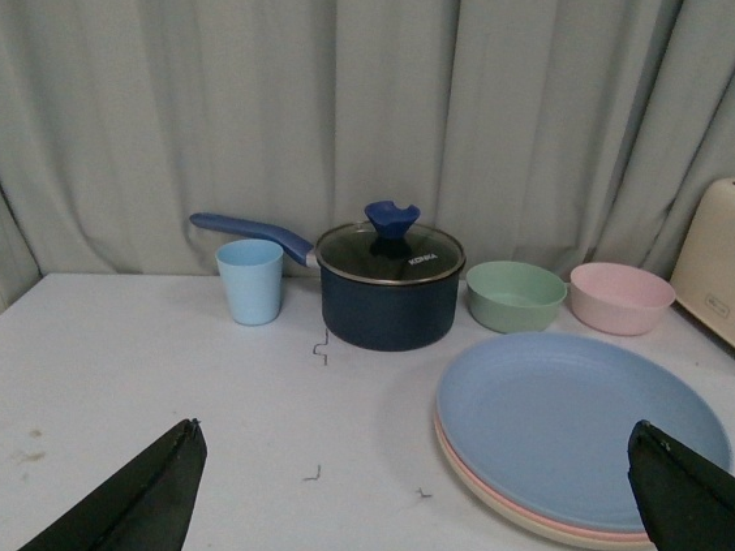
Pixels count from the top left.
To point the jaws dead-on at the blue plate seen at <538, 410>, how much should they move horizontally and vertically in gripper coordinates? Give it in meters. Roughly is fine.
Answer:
0.16 m to the right, 0.25 m down.
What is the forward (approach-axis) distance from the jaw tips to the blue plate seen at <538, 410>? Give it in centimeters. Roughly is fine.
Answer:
29 cm.
